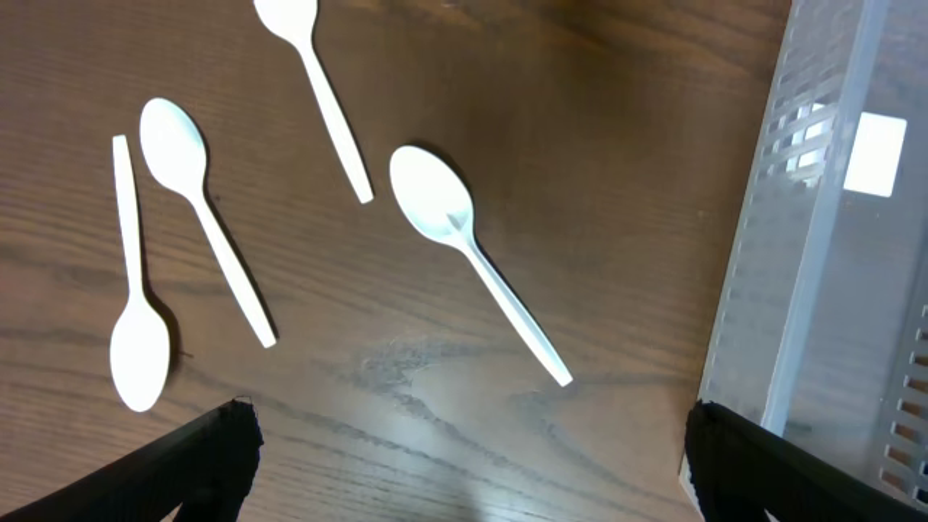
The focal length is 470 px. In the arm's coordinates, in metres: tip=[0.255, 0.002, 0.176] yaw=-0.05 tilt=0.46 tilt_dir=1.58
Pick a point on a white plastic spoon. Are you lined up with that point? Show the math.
White plastic spoon: at (139, 341)
Where the gripper would land: (475, 318)
Gap right in the image: about -0.203 m
Gap up in the image: about -0.017 m
Image right, in the arm's axes = (cos(yaw), sin(yaw)) = (cos(-0.05), sin(-0.05)) = (0.999, -0.050)
Image up, in the arm's axes = (-sin(yaw), cos(yaw)) = (0.050, 0.999)
Move = gap right * image right + gap up * image up = -0.203 * (0.999, -0.050) + (-0.017) * (0.050, 0.999) = (-0.204, -0.007) m
Goal = tip + move = (0.255, 0.002) + (-0.204, -0.007) = (0.051, -0.005) m
Distance to move = sqrt((-0.204)^2 + (-0.007)^2) = 0.204 m
Lined up (within 0.02 m)? 0.204 >= 0.02, so no
